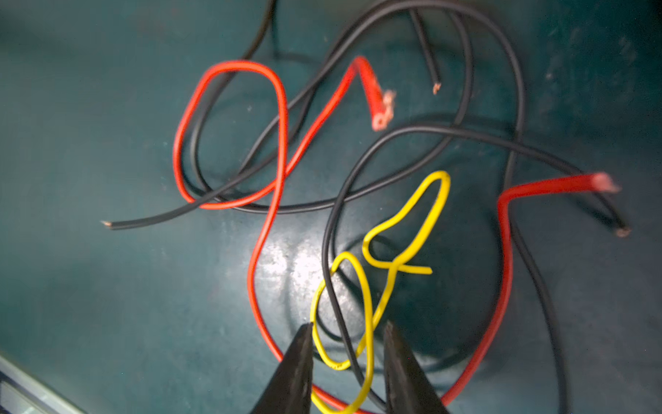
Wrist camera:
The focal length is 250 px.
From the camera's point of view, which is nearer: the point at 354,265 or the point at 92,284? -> the point at 354,265
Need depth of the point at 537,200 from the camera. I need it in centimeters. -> 9.4 cm
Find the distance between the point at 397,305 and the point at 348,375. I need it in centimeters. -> 4.5 cm
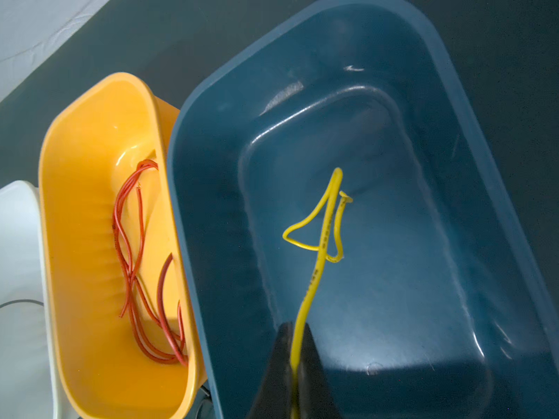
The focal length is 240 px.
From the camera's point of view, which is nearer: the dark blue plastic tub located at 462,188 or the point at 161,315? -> the dark blue plastic tub located at 462,188
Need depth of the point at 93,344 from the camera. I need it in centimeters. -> 23.8 cm
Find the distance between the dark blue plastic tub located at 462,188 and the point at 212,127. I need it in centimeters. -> 15.5 cm
